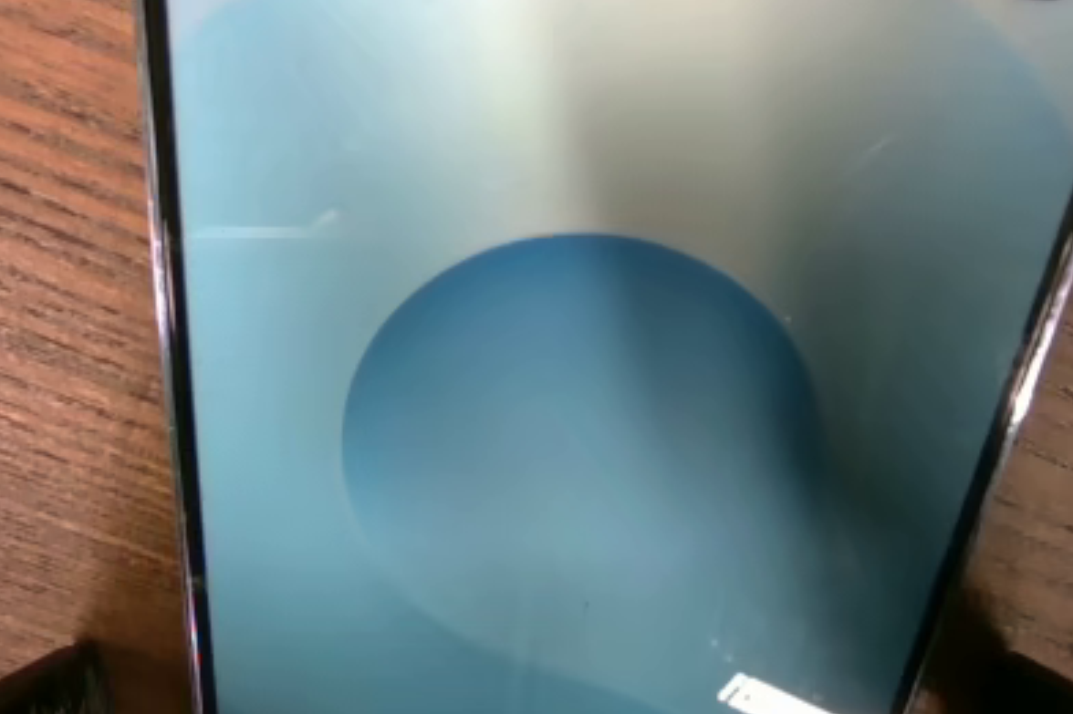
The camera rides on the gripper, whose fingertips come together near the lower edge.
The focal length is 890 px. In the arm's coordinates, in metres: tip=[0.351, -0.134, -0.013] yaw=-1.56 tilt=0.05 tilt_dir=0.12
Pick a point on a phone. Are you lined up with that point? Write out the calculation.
Phone: pixel (609, 436)
Spot straight below the gripper: (544, 696)
Offset right in the image ≈ 0.005 m
Offset up in the image ≈ 0.035 m
Image right, in the arm's axes = (cos(yaw), sin(yaw)) = (cos(-1.56), sin(-1.56)) = (0.011, -1.000)
Image up, in the arm's axes = (-sin(yaw), cos(yaw)) = (1.000, 0.011)
Move = offset right × image right + offset up × image up = 0.005 × (0.011, -1.000) + 0.035 × (1.000, 0.011) = (0.035, -0.005) m
Target = tip + move = (0.351, -0.134) + (0.035, -0.005) = (0.386, -0.139) m
Distance to move = √(0.035² + (-0.005)²) = 0.035 m
Lined up (within 0.02 m)? 0.035 ≥ 0.02, so no
